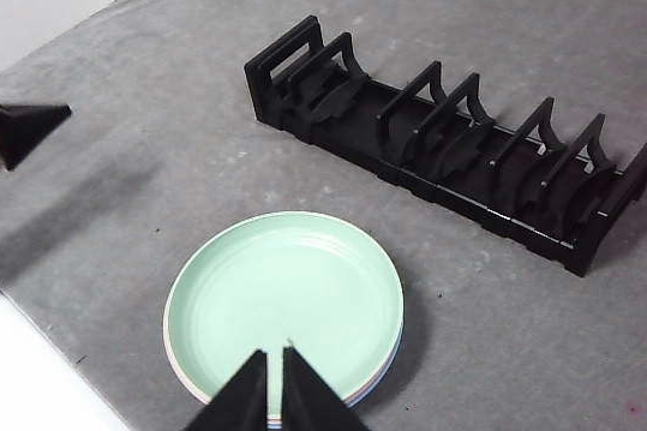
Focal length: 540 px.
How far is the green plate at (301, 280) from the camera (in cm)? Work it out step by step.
True span ≈ 20.1 cm
Edge pixels: (166, 351), (399, 281)
Span in the image = sqrt((399 - 166)^2 + (351 - 281)^2) = 243 px
Distance from the camera = focal length * true span / span in the image = 540 * 20.1 / 243 = 44.7 cm
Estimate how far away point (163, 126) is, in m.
0.702
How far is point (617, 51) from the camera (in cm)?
63.0
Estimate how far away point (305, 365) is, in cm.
11.2
